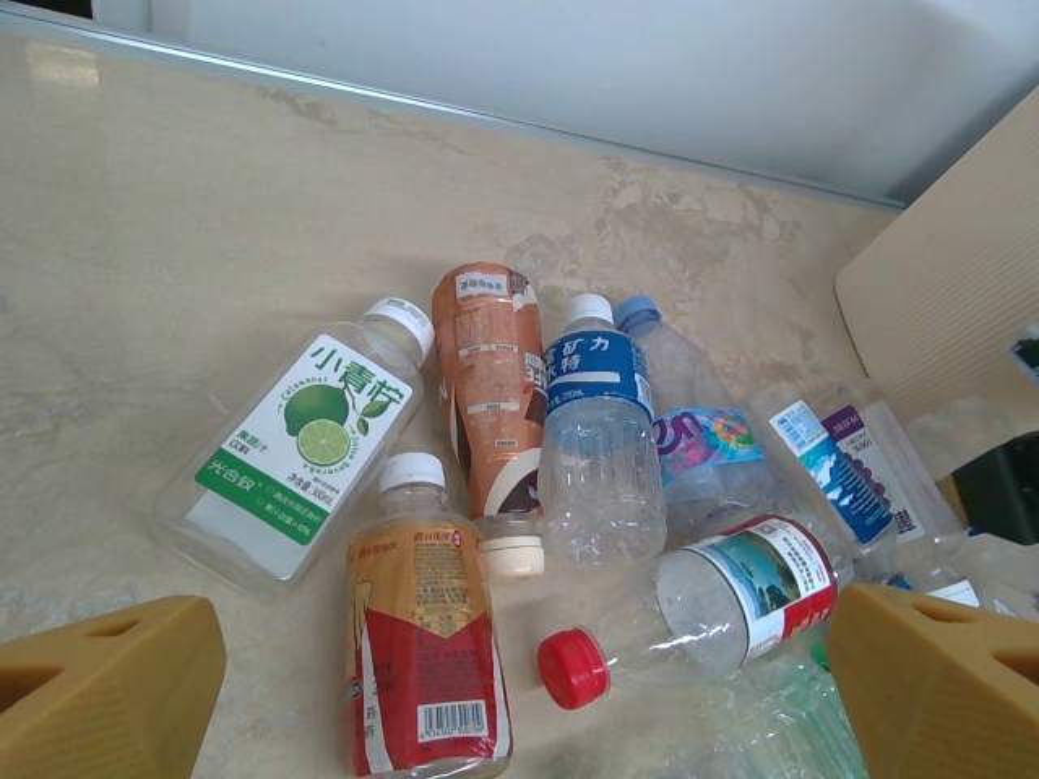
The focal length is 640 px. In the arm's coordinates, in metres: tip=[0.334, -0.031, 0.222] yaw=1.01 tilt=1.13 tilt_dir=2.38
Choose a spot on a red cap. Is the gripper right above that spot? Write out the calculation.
Red cap: at (572, 664)
Going straight down, the gripper lands at: (308, 758)
Error right in the picture ~ 0.100 m
Error up in the picture ~ 0.038 m
Picture right, in the arm's axes = (cos(yaw), sin(yaw)) = (cos(1.01), sin(1.01)) = (0.532, 0.847)
Picture up, in the arm's axes = (-sin(yaw), cos(yaw)) = (-0.847, 0.532)
Move = error right * picture right + error up * picture up = 0.100 * (0.532, 0.847) + 0.038 * (-0.847, 0.532) = (0.021, 0.105) m
Target = tip + move = (0.334, -0.031) + (0.021, 0.105) = (0.355, 0.074) m
Distance to move = sqrt(0.021**2 + 0.105**2) = 0.107 m
Lined up (within 0.02 m)? 0.107 >= 0.02, so no
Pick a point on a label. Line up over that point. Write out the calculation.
Label: at (289, 463)
Going straight down, the gripper lands at: (308, 758)
Error right in the picture ~ -0.034 m
Error up in the picture ~ 0.101 m
Picture right, in the arm's axes = (cos(yaw), sin(yaw)) = (cos(1.01), sin(1.01)) = (0.532, 0.847)
Picture up, in the arm's axes = (-sin(yaw), cos(yaw)) = (-0.847, 0.532)
Move = error right * picture right + error up * picture up = -0.034 * (0.532, 0.847) + 0.101 * (-0.847, 0.532) = (-0.104, 0.025) m
Target = tip + move = (0.334, -0.031) + (-0.104, 0.025) = (0.230, -0.006) m
Distance to move = sqrt((-0.104)**2 + 0.025**2) = 0.107 m
Lined up before the move (within 0.02 m)? 0.107 >= 0.02, so no
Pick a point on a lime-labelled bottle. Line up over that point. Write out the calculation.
Lime-labelled bottle: at (250, 510)
Going straight down, the gripper lands at: (308, 758)
Error right in the picture ~ -0.044 m
Error up in the picture ~ 0.078 m
Picture right, in the arm's axes = (cos(yaw), sin(yaw)) = (cos(1.01), sin(1.01)) = (0.532, 0.847)
Picture up, in the arm's axes = (-sin(yaw), cos(yaw)) = (-0.847, 0.532)
Move = error right * picture right + error up * picture up = -0.044 * (0.532, 0.847) + 0.078 * (-0.847, 0.532) = (-0.089, 0.004) m
Target = tip + move = (0.334, -0.031) + (-0.089, 0.004) = (0.245, -0.027) m
Distance to move = sqrt((-0.089)**2 + 0.004**2) = 0.089 m
Lined up before the move (within 0.02 m)? 0.089 >= 0.02, so no
